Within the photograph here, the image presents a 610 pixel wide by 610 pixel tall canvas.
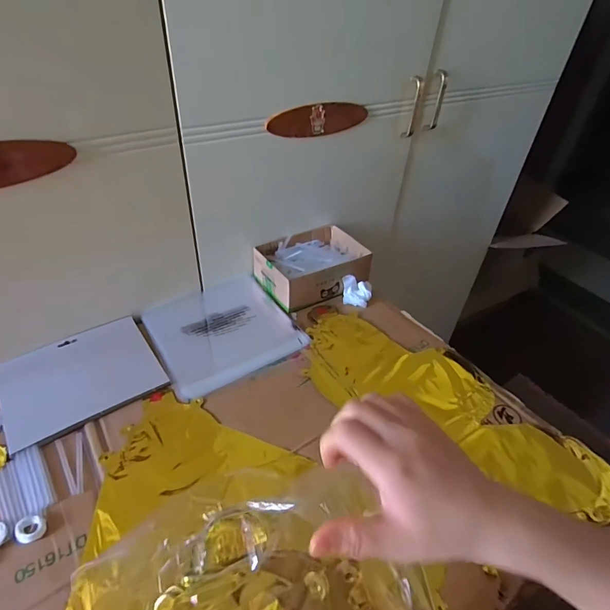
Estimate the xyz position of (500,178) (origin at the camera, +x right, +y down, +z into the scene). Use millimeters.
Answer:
(592, -383, 1198)

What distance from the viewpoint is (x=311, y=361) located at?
606mm

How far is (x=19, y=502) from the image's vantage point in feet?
1.40

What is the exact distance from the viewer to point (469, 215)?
1307mm

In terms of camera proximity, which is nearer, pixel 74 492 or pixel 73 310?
pixel 74 492

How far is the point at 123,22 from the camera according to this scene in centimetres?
63.5

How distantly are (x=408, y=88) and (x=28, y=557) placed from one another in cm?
85.0

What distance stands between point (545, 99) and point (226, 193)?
893 millimetres

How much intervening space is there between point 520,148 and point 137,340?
112.8 centimetres

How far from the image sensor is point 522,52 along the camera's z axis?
1069 millimetres

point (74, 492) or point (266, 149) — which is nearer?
point (74, 492)

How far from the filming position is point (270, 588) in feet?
0.77

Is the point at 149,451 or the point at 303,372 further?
the point at 303,372

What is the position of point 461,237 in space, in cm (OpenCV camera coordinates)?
(53.2, -23.0, 134.7)

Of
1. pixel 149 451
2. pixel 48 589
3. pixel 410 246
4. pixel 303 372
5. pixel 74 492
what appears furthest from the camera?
pixel 410 246

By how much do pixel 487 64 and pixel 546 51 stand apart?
19.4 centimetres

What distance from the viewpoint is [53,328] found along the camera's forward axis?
60.0 cm

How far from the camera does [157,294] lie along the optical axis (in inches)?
27.25

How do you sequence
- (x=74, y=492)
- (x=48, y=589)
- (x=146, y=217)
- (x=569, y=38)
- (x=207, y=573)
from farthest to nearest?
(x=569, y=38) → (x=146, y=217) → (x=74, y=492) → (x=48, y=589) → (x=207, y=573)

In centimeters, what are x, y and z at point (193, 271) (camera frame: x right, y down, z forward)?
(-20.3, -6.0, 71.8)

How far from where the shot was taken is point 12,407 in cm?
51.7

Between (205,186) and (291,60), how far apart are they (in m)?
0.26

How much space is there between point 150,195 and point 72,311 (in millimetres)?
226
